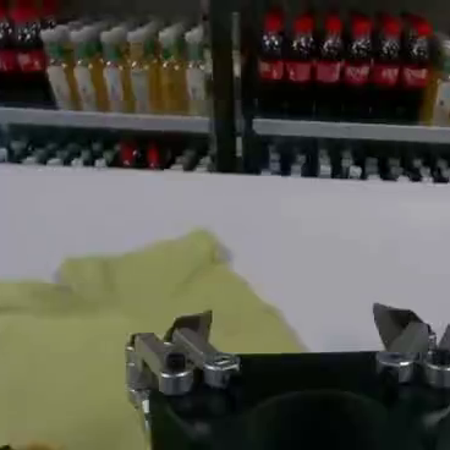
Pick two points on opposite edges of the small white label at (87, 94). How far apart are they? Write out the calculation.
Actual size ≈ 10.9 cm
Opposite edges: (80, 67), (91, 110)
Size in the image = √((91 - 80)² + (110 - 67)²) = 44 px
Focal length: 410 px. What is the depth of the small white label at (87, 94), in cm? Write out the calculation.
Depth = focal length × actual size / size in the image = 410 × 10.9 / 44 = 101.6 cm
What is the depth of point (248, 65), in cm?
101.6
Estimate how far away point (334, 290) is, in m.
0.383
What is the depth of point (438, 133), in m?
1.033
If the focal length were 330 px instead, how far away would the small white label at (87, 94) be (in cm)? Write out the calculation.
Depth = focal length × actual size / size in the image = 330 × 10.9 / 44 = 81.8 cm
